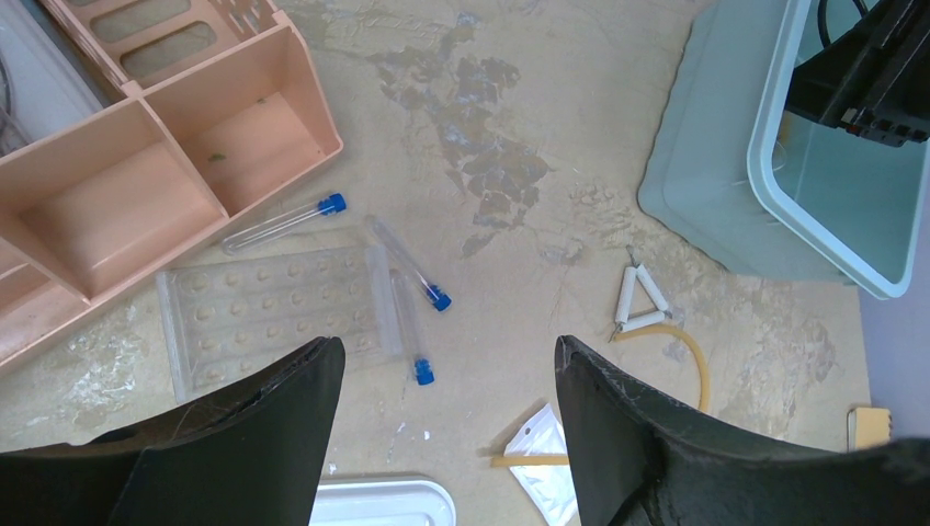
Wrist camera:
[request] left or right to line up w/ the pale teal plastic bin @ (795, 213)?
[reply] Right.
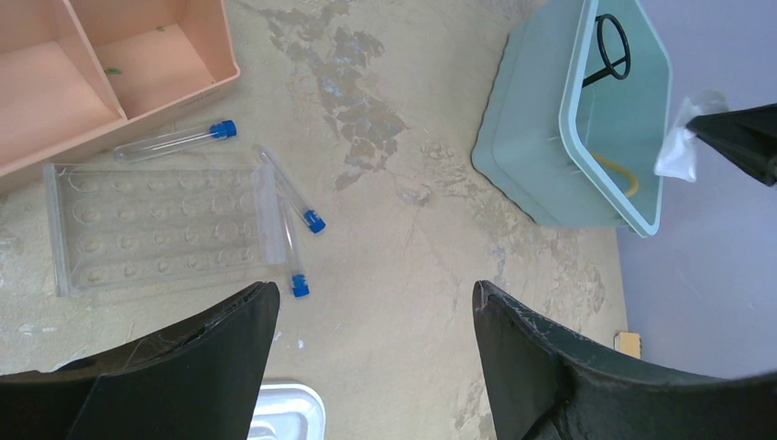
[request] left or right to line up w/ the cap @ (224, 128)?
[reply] Left.
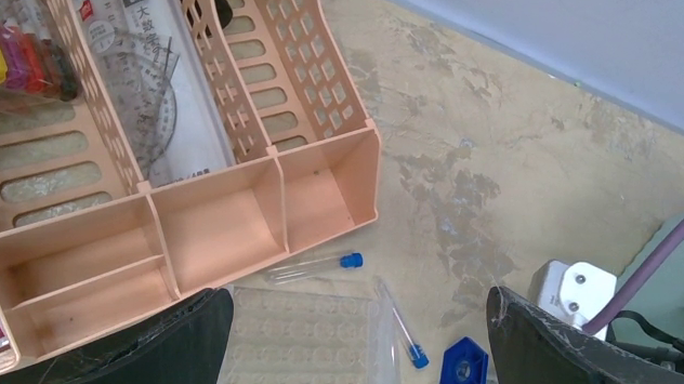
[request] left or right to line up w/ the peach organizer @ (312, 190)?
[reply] Left.
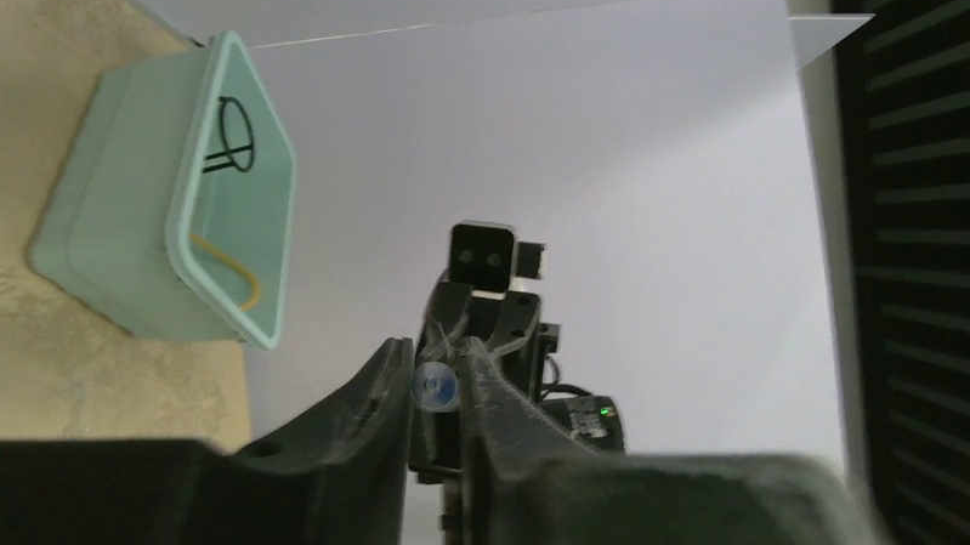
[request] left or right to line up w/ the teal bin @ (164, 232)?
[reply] Left.
